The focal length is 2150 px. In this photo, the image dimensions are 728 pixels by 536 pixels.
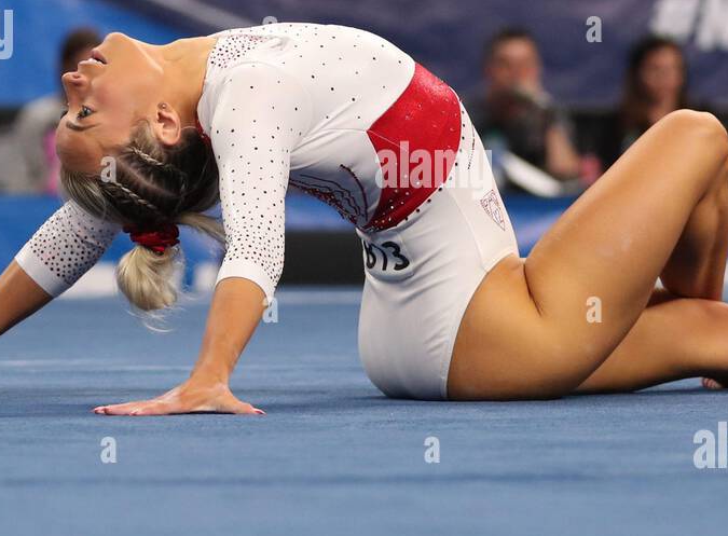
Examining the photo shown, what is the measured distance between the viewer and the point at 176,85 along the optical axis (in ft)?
14.9

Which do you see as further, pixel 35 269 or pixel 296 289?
pixel 296 289

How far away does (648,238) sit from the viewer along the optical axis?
457cm

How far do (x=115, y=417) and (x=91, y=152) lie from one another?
55 cm

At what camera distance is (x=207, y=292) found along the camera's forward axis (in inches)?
385

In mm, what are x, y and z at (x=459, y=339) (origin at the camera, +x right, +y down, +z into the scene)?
(209, 155, 4680)

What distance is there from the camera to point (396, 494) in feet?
10.9

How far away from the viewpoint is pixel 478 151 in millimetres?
4740

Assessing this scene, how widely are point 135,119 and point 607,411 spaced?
1187mm

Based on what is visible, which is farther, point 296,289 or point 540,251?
point 296,289

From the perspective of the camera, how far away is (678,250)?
4.84m

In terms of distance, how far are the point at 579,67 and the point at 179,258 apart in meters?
6.85

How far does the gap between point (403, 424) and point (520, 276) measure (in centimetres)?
50

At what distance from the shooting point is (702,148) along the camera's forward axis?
4658 millimetres

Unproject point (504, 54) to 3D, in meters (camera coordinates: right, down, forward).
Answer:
(0.66, -1.00, 10.09)

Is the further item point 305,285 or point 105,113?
point 305,285

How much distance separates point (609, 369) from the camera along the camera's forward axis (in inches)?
196

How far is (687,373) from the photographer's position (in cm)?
497

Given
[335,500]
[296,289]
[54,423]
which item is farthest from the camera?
[296,289]

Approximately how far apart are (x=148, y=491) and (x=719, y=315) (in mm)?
1925

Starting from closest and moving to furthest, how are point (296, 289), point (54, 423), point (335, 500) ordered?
point (335, 500)
point (54, 423)
point (296, 289)

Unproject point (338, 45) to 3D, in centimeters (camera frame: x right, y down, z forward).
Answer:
(-6, -48, 463)

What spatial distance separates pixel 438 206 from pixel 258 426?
0.65 m
